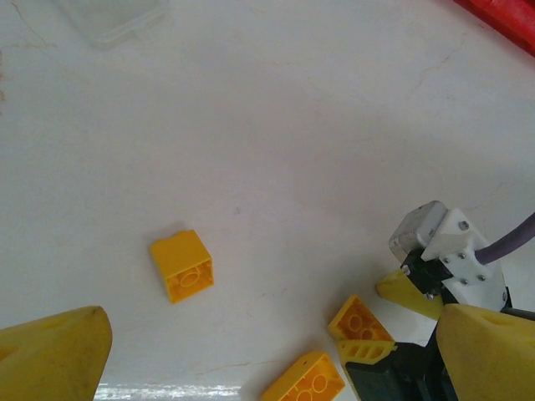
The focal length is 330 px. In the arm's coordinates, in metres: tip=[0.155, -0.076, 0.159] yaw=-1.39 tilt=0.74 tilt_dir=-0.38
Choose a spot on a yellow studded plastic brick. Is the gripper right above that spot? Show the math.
Yellow studded plastic brick: at (180, 256)
Where the gripper would land: (182, 284)
Offset right in the picture ≈ -0.004 m
Offset up in the picture ≈ 0.019 m
Picture right, in the arm's axes = (cos(yaw), sin(yaw)) = (cos(-1.39), sin(-1.39)) = (0.180, -0.984)
Picture up, in the arm's axes = (-sin(yaw), cos(yaw)) = (0.984, 0.180)
Move = offset right · picture right + offset up · picture up = -0.004 · (0.180, -0.984) + 0.019 · (0.984, 0.180) = (0.018, 0.007) m
Target = tip + move = (0.155, -0.076) + (0.018, 0.007) = (0.173, -0.069) m
Length of the move = √(0.018² + 0.007²) = 0.019 m
Lined up (within 0.02 m)? 0.019 < 0.02, so yes
